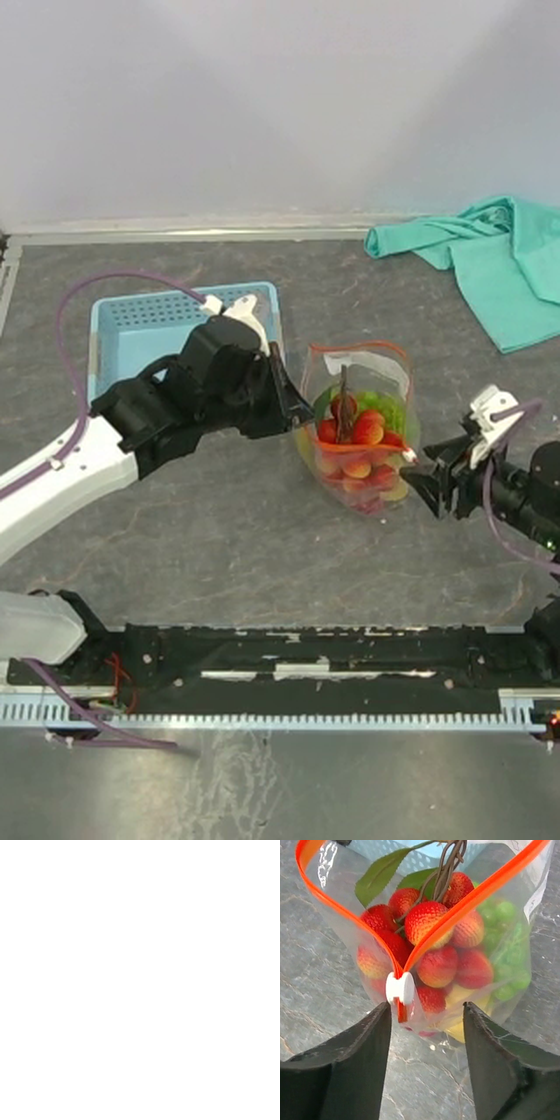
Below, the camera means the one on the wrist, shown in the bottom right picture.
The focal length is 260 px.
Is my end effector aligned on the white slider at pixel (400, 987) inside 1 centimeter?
No.
